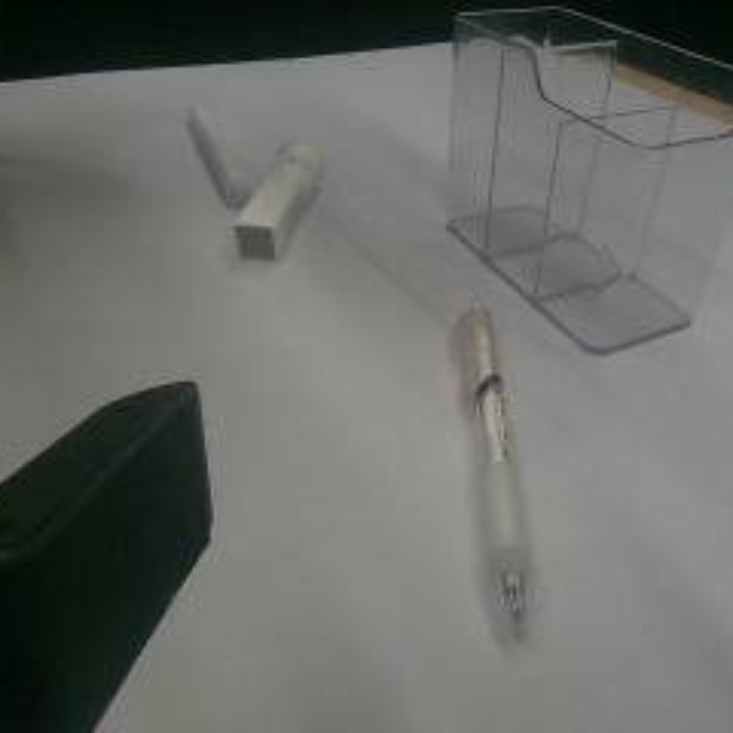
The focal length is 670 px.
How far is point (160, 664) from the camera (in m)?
0.16
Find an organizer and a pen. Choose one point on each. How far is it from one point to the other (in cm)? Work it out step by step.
Organizer: at (652, 163), depth ≈ 21.8 cm
Pen: at (484, 395), depth ≈ 23.9 cm
Difference across the image ≈ 9.4 cm
Depth difference = 23.9 - 21.8 = 2.1 cm
Distance = sqrt(difference across the image^2 + depth difference^2) = sqrt(9.4^2 + 2.1^2) = 9.6 cm
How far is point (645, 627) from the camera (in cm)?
17.7
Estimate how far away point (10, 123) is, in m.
0.43
